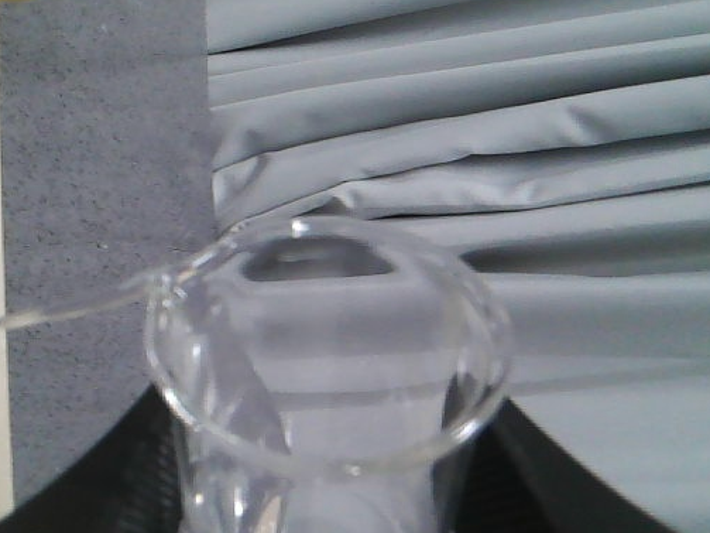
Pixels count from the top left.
**Question:** Note to self: check how much farther pixel (185,3) is from the camera than pixel (143,44). Reply in plain English.
**Answer:** Seen from the camera, pixel (185,3) lies further off than pixel (143,44) by about 9.2 centimeters.

**Question:** Pixel (38,218) and pixel (131,402): distance? Reply in plain English.
**Answer:** Measured in 3D, the distance from pixel (38,218) to pixel (131,402) is 16.1 centimeters.

**Question:** Please determine how far apart pixel (408,28) and pixel (23,385) are. Reply in plain English.
**Answer:** Going straight from pixel (408,28) to pixel (23,385) covers 48.2 centimeters.

**Question:** Need the closer of pixel (408,28) and pixel (38,218) to the camera. Reply in plain English.
**Answer:** Looking at pixel (408,28) and pixel (38,218), the camera sits closer to pixel (38,218).

**Question:** Looking at this photo, what's the depth of pixel (153,337)? Reply in plain English.
**Answer:** Relative to the camera, pixel (153,337) sits at a depth of 8.5 centimeters.

**Question:** What's the camera depth reading for pixel (131,402)? Reply in plain English.
**Answer:** From the lens, pixel (131,402) is about 50.2 centimeters away.

